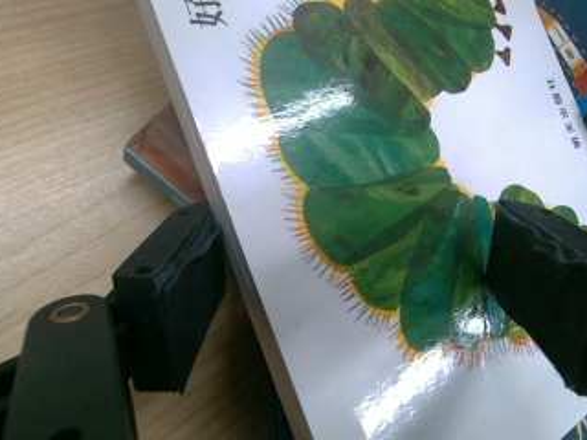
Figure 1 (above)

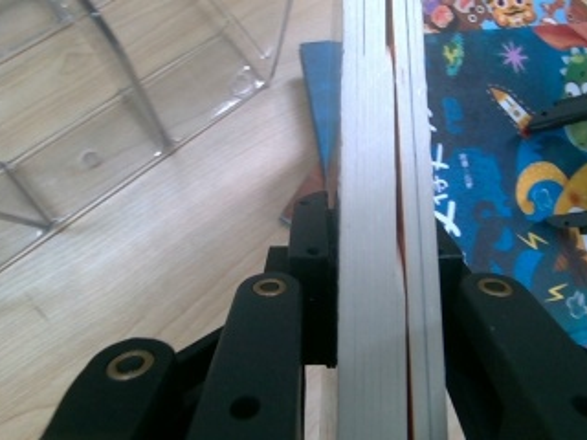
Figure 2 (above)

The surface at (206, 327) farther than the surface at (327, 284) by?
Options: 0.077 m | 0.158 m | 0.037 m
0.158 m
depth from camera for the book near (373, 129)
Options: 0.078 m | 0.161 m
0.078 m
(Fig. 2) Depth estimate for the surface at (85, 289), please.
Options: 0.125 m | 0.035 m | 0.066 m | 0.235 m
0.235 m
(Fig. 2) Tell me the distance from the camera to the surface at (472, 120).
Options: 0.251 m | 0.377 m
0.251 m
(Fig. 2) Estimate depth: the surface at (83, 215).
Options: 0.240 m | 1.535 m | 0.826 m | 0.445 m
0.240 m
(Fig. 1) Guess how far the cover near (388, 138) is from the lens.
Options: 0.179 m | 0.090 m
0.090 m
